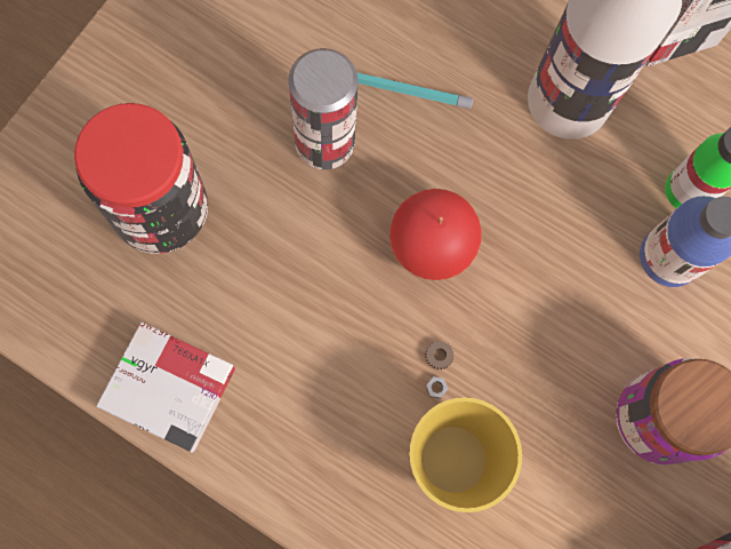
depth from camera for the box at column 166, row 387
77.9 cm
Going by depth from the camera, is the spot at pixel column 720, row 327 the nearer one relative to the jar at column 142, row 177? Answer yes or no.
no
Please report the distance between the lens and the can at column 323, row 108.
72.5 cm
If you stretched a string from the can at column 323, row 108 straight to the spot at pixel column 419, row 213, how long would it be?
11.8 cm
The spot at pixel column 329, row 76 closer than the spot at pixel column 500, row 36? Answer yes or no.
yes
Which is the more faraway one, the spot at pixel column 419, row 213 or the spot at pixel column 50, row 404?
the spot at pixel column 50, row 404
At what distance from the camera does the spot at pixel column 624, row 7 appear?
66.7 cm
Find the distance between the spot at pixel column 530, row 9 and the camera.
89.7 cm
